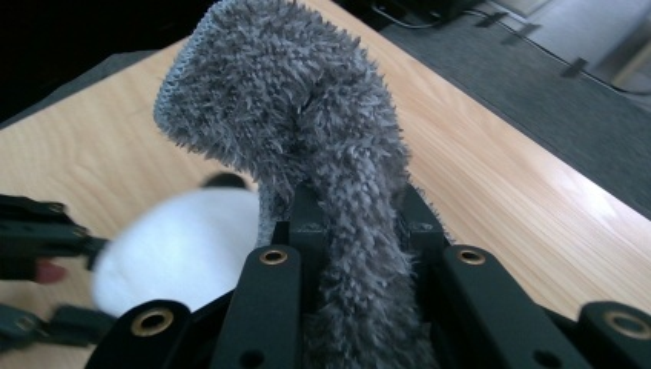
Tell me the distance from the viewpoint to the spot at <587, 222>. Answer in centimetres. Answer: 28 cm
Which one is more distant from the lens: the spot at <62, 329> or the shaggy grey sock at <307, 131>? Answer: the spot at <62, 329>
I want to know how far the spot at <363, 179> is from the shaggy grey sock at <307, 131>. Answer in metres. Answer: 0.02 m
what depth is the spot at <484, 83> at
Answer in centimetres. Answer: 123 cm
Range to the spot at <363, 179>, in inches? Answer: 3 in
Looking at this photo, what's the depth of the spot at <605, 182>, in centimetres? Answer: 103 cm
